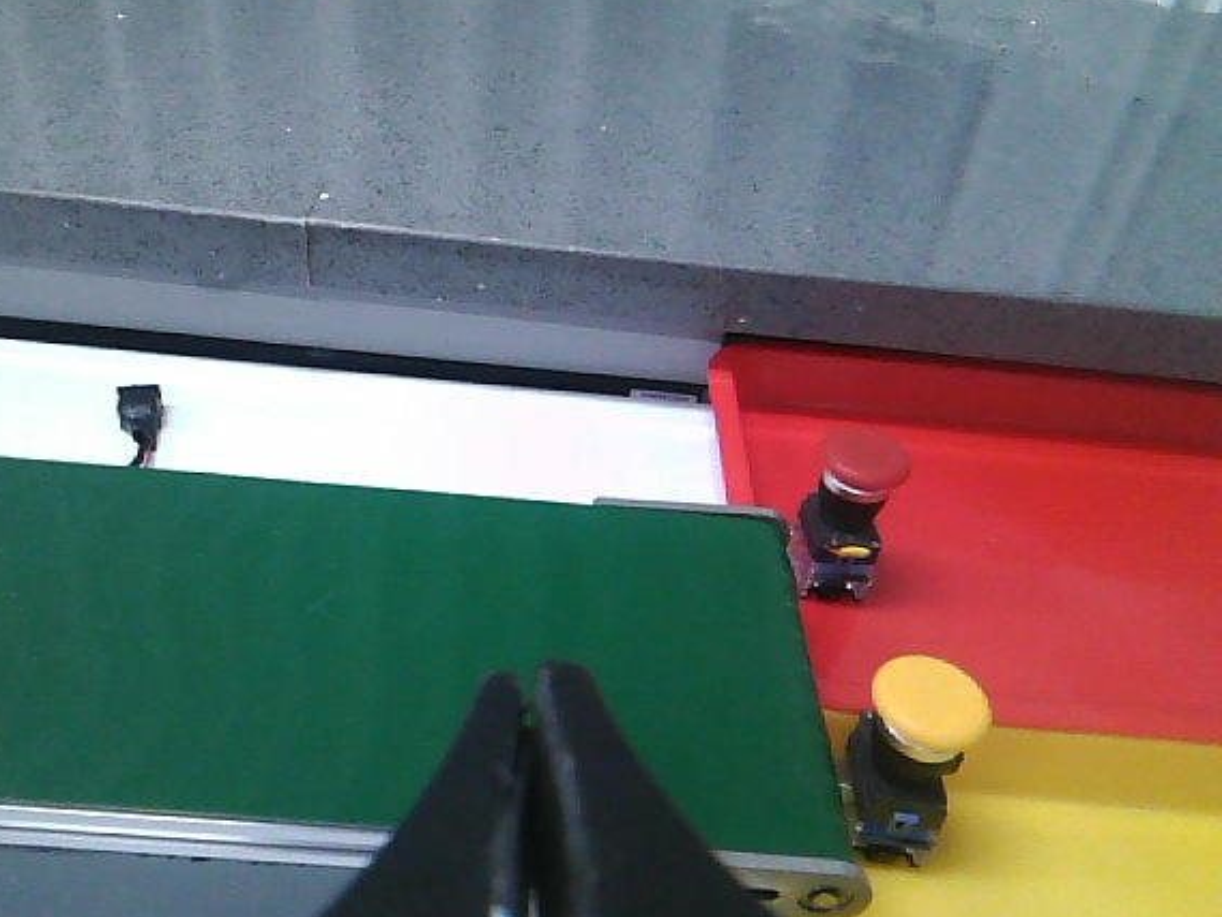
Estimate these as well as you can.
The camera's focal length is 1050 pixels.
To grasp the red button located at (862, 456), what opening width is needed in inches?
1.4 inches.
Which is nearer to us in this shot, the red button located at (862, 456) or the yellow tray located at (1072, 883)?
The yellow tray.
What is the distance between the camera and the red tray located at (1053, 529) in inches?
21.1 inches.
